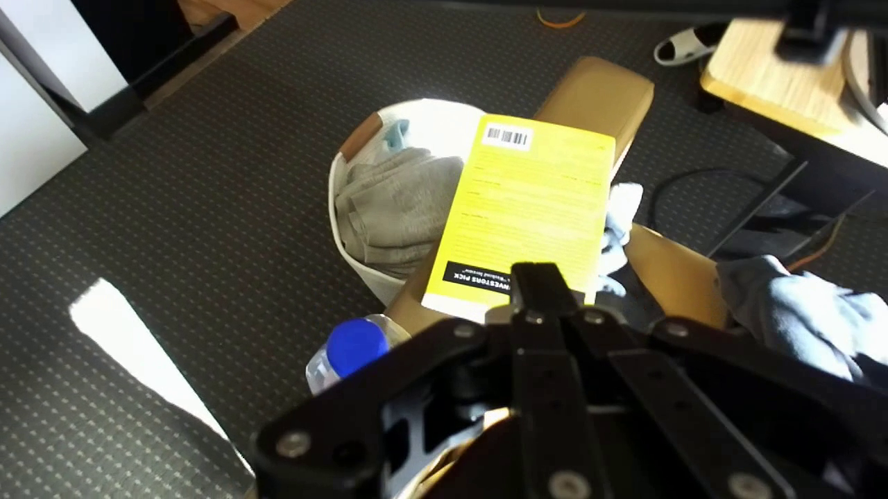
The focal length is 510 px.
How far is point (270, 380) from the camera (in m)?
1.10
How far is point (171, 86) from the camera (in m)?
1.51
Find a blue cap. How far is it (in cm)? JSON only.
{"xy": [357, 346], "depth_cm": 24.7}
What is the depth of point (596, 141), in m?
0.50
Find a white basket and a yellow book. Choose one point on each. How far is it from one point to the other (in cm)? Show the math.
White basket: pixel (336, 208), depth ≈ 93.3 cm
Yellow book: pixel (531, 202), depth ≈ 46.5 cm
Gap in the image plane ≈ 28.3 cm
Depth gap = 93.3 − 46.5 = 46.8 cm
Total distance = √(gap in the image plane² + depth gap²) = √(28.3² + 46.8²) = 54.7 cm
